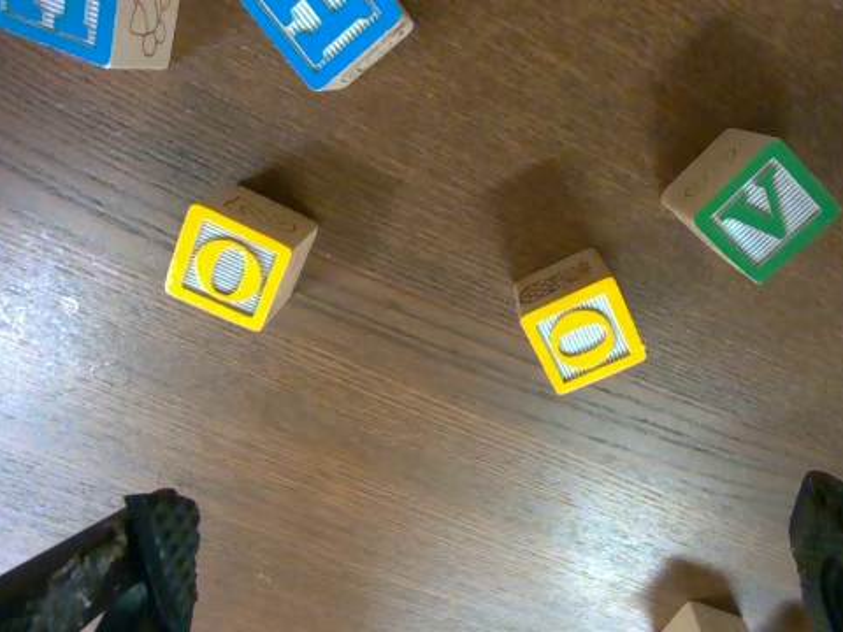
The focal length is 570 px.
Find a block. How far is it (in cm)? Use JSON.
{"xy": [747, 195], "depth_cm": 15.4}
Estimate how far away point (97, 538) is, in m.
0.077
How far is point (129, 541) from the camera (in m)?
0.083
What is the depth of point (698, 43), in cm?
16.7
